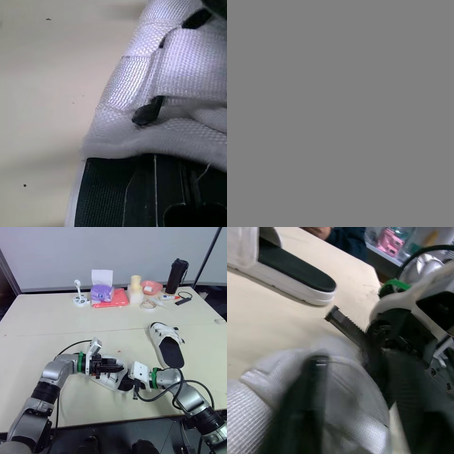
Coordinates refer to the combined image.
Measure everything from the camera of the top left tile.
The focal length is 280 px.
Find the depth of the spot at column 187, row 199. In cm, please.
6 cm

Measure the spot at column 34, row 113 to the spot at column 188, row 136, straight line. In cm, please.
8 cm

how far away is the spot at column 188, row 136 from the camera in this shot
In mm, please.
69 mm

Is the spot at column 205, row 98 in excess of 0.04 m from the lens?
yes

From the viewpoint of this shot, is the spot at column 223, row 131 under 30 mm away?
no

